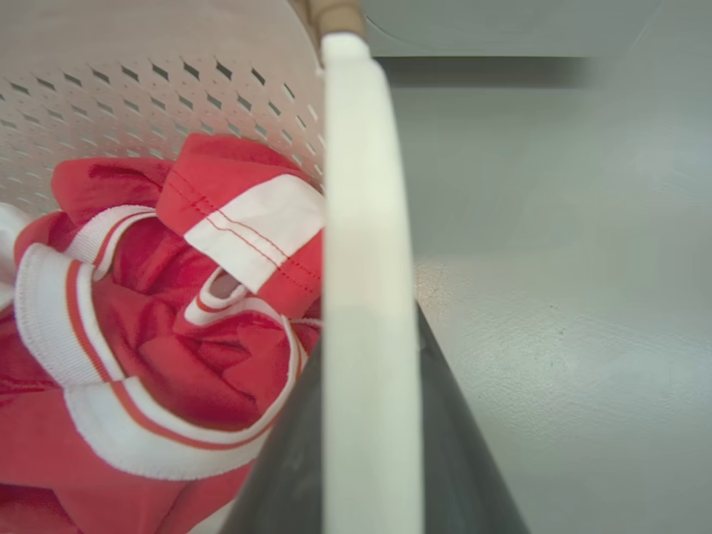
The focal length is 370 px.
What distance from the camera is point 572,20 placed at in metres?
0.212

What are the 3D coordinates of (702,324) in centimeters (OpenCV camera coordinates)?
(21.4, 3.5, 20.1)

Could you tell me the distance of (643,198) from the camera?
0.755 feet

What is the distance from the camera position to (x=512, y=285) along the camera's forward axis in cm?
23.4

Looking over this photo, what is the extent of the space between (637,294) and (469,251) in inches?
4.33

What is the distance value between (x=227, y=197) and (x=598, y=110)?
0.851 ft

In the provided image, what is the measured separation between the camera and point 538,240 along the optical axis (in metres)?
0.238

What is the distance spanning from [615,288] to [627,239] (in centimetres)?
3.5

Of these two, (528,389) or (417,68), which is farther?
(417,68)

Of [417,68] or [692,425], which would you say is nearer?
[692,425]

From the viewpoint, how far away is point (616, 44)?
22.2 cm

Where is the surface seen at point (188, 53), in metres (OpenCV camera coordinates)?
(-0.075, -0.096, 0.176)

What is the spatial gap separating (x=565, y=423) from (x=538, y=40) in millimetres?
239

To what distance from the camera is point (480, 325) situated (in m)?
0.231

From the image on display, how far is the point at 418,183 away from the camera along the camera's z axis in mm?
267

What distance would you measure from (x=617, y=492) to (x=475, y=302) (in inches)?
5.50

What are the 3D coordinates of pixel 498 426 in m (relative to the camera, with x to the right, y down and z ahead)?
(0.088, 0.099, 0.212)

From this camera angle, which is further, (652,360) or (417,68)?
(417,68)

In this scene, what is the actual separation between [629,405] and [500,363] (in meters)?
0.080

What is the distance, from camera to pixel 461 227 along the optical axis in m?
0.253

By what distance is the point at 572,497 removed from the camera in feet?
0.630
